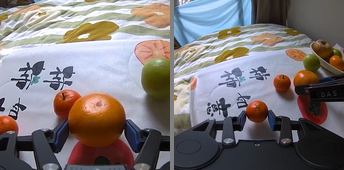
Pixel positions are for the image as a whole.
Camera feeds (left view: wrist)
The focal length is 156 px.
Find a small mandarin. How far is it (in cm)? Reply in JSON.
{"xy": [65, 105], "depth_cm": 18.3}
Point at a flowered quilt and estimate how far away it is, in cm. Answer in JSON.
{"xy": [72, 18], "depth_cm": 82.9}
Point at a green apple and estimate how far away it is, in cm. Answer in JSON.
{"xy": [160, 78], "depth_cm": 16.8}
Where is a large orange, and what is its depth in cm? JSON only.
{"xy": [96, 119], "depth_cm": 12.1}
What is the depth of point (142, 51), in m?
0.26
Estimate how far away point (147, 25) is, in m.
0.63
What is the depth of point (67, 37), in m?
0.69
